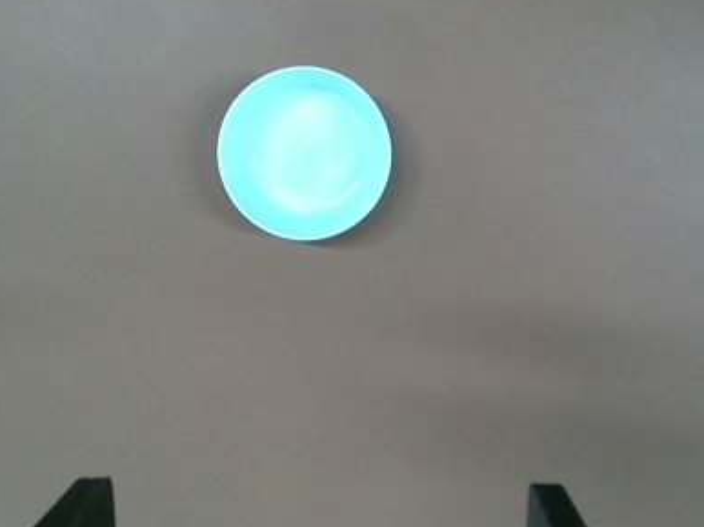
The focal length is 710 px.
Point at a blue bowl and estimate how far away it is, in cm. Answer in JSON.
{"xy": [304, 153], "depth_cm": 52.4}
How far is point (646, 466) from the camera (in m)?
0.576
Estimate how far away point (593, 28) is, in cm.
52.2
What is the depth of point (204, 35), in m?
0.515
